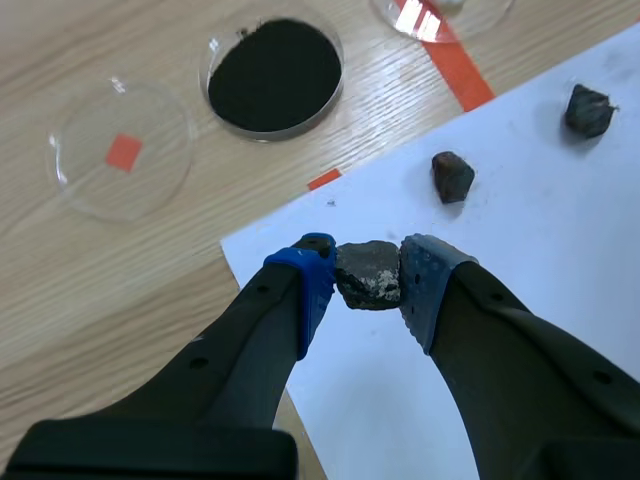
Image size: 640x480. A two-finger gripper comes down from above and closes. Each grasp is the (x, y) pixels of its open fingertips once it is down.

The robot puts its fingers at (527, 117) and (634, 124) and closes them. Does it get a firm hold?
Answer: Yes

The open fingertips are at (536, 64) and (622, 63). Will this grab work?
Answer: No

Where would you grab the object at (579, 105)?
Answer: [[540, 117], [618, 115]]

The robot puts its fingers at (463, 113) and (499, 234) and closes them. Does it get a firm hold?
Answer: No

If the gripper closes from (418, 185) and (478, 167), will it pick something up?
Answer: Yes

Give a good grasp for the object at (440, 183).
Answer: [[415, 191], [483, 167]]

